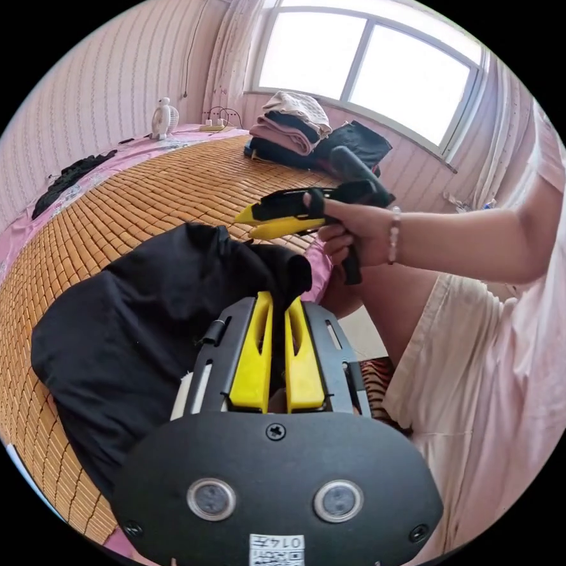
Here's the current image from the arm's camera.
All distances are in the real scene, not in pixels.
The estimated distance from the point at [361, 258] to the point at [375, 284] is 12.2 cm.
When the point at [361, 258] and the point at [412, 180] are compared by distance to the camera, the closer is the point at [361, 258].
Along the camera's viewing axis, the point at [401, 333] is 23.1 cm out.
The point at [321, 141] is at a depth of 56.2 cm.
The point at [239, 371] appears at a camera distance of 6.7 cm.
